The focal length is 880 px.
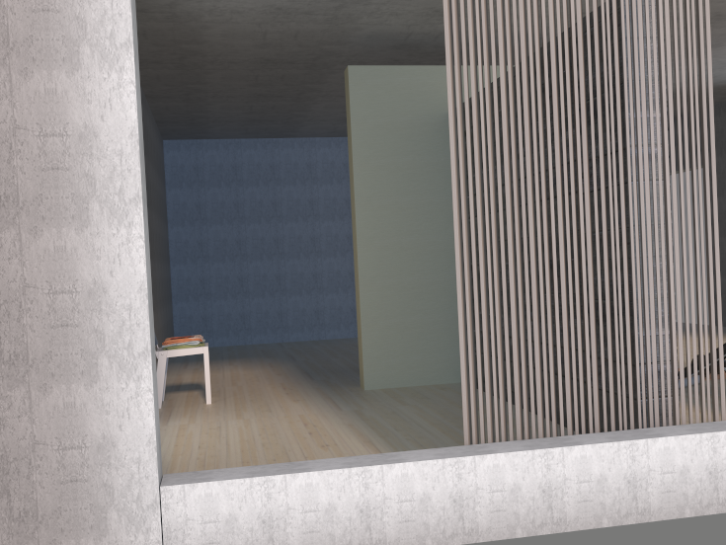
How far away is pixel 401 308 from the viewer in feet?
22.5

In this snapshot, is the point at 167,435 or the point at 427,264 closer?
the point at 167,435

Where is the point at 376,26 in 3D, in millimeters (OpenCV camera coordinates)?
(107, -1857, 6647)

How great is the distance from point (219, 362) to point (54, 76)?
274 inches

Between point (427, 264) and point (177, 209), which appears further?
point (177, 209)

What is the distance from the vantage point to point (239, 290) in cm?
1187

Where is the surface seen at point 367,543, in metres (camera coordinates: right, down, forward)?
(0.02, 0.94, 3.01)

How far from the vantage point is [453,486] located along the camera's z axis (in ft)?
10.0

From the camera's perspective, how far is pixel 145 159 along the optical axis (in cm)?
845

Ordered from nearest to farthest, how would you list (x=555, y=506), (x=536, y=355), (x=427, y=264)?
(x=555, y=506), (x=536, y=355), (x=427, y=264)

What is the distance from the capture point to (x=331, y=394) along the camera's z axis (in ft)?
21.9

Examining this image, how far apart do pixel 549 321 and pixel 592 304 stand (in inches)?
7.3

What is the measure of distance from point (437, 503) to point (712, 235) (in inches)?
353

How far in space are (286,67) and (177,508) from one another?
5612 mm

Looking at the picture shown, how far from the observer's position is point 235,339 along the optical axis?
11852 mm

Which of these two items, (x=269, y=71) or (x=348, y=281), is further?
(x=348, y=281)

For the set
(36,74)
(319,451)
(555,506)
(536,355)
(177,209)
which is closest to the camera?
(36,74)

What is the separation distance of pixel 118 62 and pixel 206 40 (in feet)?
13.7

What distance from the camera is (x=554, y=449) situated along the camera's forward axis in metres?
3.12

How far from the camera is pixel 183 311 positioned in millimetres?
11751

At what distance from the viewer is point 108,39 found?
2.88 meters

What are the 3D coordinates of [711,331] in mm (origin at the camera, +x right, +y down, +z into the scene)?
(1406, 237, 3460)

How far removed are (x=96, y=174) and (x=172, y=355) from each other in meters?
3.78
